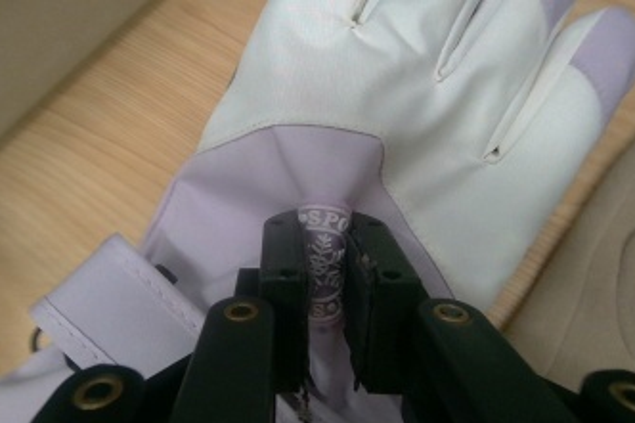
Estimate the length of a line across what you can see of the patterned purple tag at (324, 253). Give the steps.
Physical size ~ 2.6 cm
Opposite edges: (324, 205), (324, 320)
Size in the image = 320 - 205 = 115 px
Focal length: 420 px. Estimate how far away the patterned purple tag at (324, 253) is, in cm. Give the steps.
Depth = focal length * physical size / size in the image = 420 * 2.6 / 115 = 9.5 cm
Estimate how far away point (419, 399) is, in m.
0.070
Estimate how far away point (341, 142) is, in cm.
9.3
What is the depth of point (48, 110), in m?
0.246
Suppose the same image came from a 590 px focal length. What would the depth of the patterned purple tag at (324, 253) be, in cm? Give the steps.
Depth = focal length * physical size / size in the image = 590 * 2.6 / 115 = 13.3 cm
